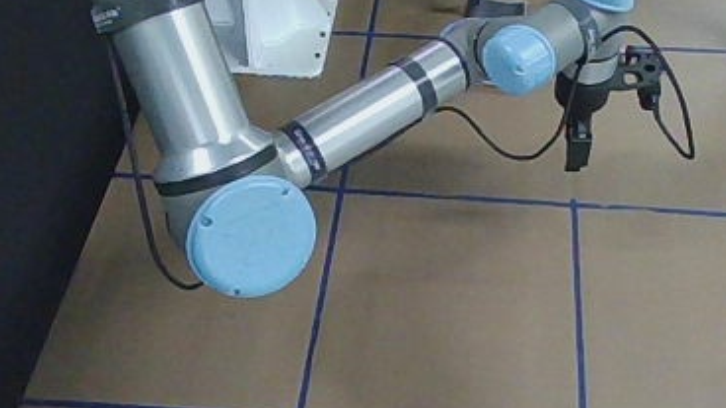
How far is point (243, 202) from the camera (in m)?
0.634
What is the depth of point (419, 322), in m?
1.112
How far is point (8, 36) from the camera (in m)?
1.069
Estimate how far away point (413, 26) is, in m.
1.500
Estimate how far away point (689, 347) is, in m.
1.086
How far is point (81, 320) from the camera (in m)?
1.109
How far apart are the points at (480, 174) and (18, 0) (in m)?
0.764
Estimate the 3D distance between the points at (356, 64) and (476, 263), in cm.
51.1
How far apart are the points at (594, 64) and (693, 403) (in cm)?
50.4
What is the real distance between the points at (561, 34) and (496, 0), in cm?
74.2
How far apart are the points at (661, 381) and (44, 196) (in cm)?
104.0
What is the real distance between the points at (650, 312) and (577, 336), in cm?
12.4
